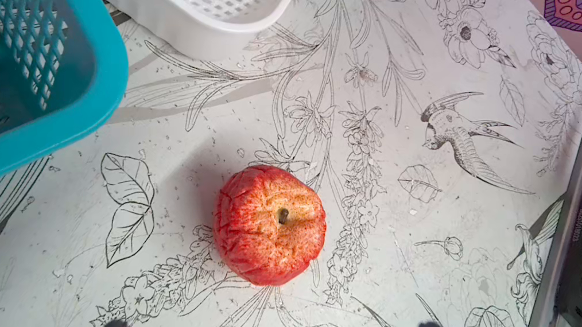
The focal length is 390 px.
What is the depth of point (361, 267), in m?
0.30
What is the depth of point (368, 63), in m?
0.38
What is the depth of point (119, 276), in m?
0.23
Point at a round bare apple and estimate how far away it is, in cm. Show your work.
Location: (269, 214)
Endpoints: (220, 191), (313, 259)
Size in the image = sqrt((313 - 220)^2 + (259 - 191)^2) = 115 px
Real size: about 6.4 cm
Distance = focal length * real size / size in the image = 390 * 6.4 / 115 = 21.7 cm
